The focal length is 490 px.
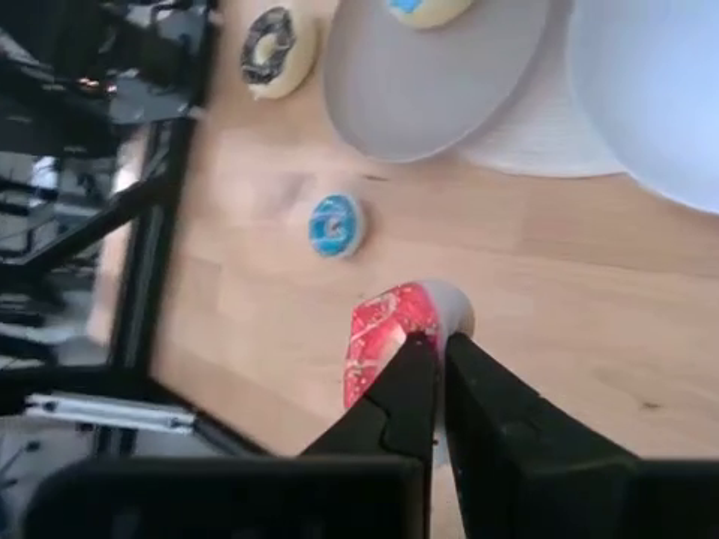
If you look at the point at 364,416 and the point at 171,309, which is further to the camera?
the point at 171,309

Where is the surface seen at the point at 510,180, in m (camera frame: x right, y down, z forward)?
(0.092, -0.054, 0.289)

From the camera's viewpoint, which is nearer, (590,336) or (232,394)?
(590,336)

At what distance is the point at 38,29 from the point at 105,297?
32.4 centimetres

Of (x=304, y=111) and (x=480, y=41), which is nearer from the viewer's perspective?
(x=480, y=41)

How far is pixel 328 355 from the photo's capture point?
1.248ft

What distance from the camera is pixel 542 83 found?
279 millimetres

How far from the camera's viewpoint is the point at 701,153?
0.214 metres

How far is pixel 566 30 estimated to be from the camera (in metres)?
0.271

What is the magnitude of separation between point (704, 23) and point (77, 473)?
0.296 meters

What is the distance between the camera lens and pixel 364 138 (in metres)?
0.362

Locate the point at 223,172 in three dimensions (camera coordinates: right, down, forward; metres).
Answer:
(-0.139, -0.100, 0.514)

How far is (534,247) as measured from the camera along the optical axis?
0.898 feet

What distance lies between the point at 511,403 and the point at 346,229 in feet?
0.966

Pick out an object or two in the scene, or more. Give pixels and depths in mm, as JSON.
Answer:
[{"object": "red-pink donut", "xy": [379, 343], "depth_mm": 116}, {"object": "small blue-iced donut", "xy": [334, 225], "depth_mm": 366}]

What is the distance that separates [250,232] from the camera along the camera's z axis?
46.9 centimetres

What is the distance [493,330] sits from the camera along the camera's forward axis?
28.6cm

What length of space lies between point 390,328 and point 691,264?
18.3cm
